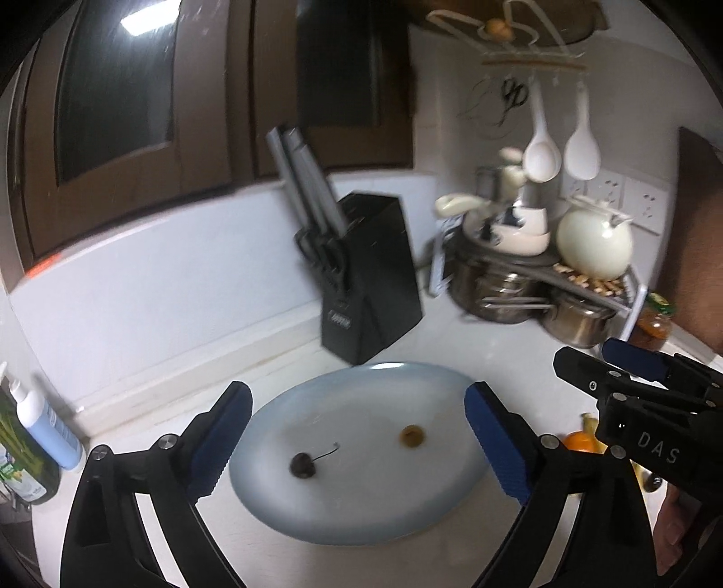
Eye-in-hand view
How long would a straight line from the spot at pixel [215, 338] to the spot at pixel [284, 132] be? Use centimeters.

28.4 cm

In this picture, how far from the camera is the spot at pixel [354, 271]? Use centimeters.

32.0 cm

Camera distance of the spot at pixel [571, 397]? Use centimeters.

30.6 cm

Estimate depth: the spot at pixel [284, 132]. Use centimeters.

23.5 cm

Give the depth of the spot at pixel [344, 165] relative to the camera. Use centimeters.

45.2 cm

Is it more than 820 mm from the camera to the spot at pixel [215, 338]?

no

